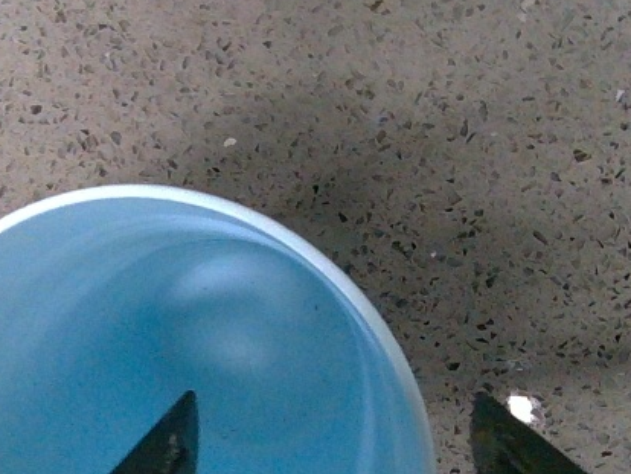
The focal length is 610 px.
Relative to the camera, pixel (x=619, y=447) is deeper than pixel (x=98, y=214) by 6.6 cm.
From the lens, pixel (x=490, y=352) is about 14.9 cm away.
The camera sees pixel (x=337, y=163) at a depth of 15.2 cm.
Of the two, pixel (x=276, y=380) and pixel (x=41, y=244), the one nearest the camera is pixel (x=41, y=244).
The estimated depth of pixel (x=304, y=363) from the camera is 15.1 cm.
